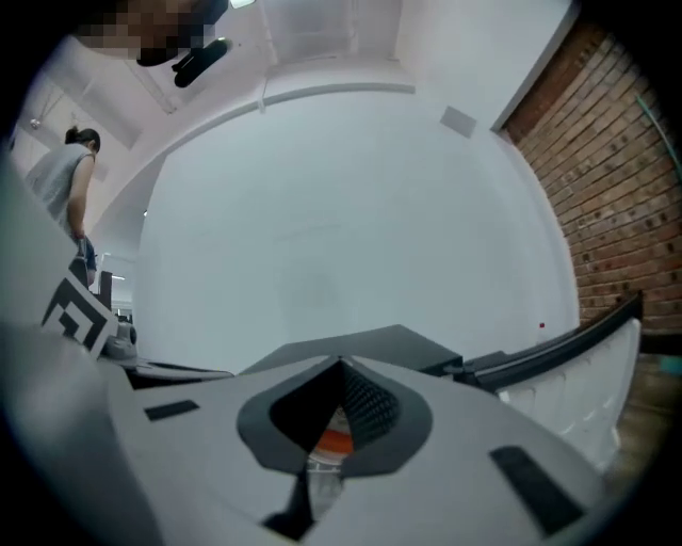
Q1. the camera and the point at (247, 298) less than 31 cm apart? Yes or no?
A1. no

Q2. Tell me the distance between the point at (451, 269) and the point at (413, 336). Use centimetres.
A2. 39.6 cm

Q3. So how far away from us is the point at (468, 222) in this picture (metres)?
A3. 0.616 m

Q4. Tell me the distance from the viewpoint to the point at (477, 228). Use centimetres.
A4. 61.0 cm

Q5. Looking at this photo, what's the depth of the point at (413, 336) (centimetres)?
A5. 34.7 cm

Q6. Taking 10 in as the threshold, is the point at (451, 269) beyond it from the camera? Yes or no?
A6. yes

